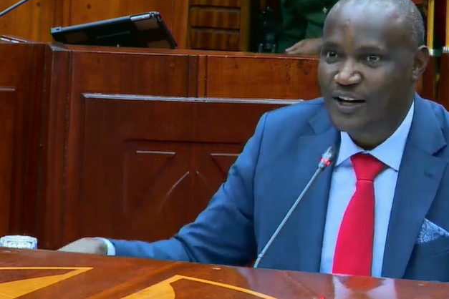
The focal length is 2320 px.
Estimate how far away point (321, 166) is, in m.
4.523
